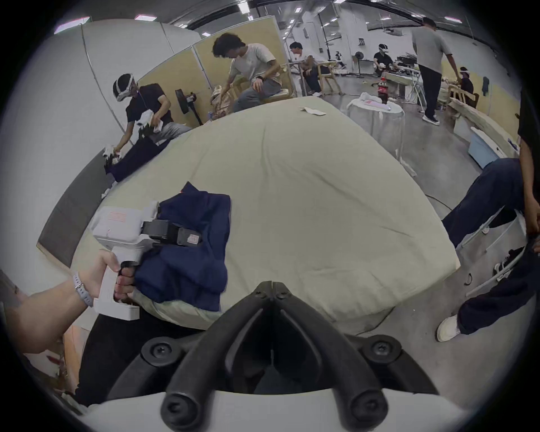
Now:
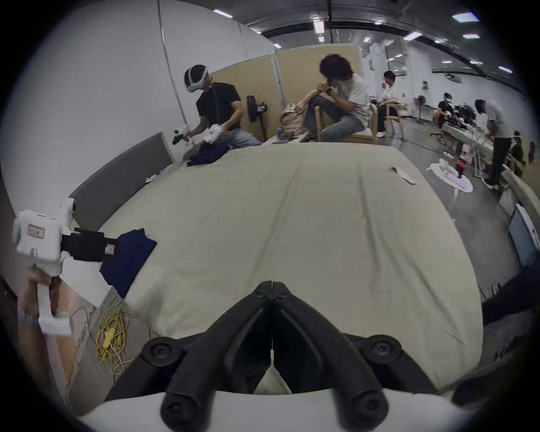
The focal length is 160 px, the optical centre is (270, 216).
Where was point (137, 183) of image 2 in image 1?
[95, 201]
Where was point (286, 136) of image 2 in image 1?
[217, 116]
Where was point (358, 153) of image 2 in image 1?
[272, 108]
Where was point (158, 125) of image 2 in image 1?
[100, 143]
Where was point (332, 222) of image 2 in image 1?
[231, 162]
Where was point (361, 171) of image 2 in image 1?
[269, 120]
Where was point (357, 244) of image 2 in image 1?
[249, 170]
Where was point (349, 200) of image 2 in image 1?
[249, 143]
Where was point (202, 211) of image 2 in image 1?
[141, 195]
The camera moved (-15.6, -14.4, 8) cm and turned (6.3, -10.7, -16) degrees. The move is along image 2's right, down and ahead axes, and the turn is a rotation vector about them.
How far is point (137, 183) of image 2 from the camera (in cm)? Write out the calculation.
In image 1: (95, 201)
Lens distortion: too large to triangulate
Estimated depth: about 110.8 cm
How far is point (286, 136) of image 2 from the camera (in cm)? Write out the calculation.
In image 1: (217, 116)
Lens distortion: too large to triangulate
Estimated depth: about 163.4 cm
